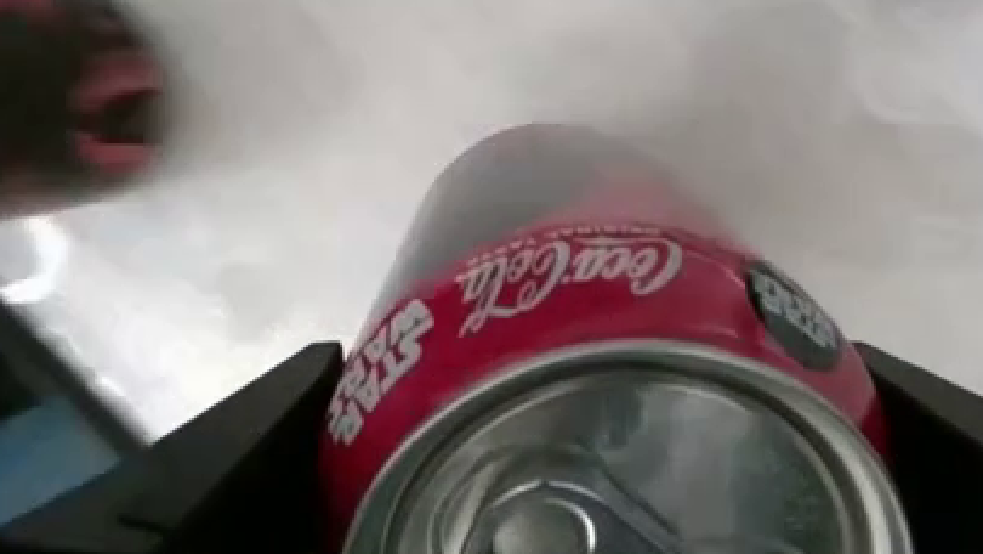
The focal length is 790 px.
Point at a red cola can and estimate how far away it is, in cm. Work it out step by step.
Position in the image: (615, 518)
Edge pixels: (331, 406), (877, 406)
Size in the image = 877 − 331 = 546 px
Actual size ≈ 5.3 cm
Depth = focal length × actual size ÷ size in the image = 790 × 5.3 ÷ 546 = 7.7 cm
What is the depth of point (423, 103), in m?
0.208
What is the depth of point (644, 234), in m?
0.077
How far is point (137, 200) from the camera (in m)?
0.240
